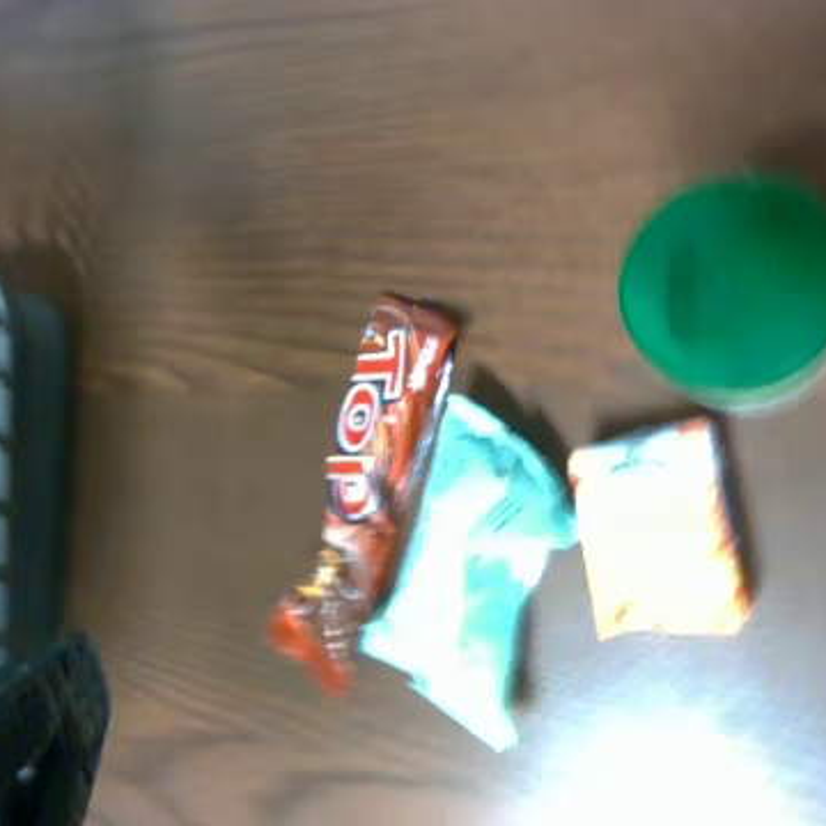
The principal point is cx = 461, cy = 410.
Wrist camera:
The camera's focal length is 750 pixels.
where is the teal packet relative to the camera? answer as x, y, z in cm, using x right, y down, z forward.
[0.3, 5.5, 28.9]
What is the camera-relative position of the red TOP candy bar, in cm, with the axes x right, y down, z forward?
[-3.6, 2.7, 34.0]
